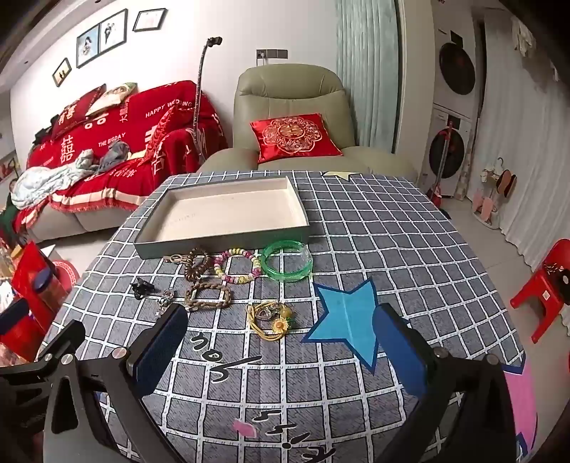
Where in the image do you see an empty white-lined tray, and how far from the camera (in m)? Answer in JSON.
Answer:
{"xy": [167, 228], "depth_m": 0.389}

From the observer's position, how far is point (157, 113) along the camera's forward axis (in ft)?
4.129

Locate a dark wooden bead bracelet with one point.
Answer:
[197,263]

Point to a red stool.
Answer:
(545,285)

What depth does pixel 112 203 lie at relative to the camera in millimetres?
981

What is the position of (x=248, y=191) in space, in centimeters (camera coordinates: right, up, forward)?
(-7.1, 11.9, 49.5)

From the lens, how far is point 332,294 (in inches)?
10.67

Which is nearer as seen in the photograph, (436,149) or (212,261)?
(212,261)

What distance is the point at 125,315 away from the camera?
23.8 centimetres

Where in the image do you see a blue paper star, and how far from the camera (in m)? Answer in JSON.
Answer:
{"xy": [347, 317], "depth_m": 0.243}

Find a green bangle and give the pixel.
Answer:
(287, 263)

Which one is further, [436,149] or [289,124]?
[436,149]

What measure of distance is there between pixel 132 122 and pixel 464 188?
3.184 meters

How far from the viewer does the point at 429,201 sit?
476 millimetres

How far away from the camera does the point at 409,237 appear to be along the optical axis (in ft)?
1.172

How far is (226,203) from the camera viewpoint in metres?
0.456

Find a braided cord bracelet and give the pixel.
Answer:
(208, 295)

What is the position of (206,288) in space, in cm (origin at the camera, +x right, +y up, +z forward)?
(-9.8, -6.1, 28.0)

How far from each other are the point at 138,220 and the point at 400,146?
1.390 meters

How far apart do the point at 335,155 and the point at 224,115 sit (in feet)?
3.697

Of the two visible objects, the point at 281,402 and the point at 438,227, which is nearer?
the point at 281,402

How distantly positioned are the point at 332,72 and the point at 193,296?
1.606 m

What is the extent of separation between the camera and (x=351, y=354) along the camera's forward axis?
0.673 ft
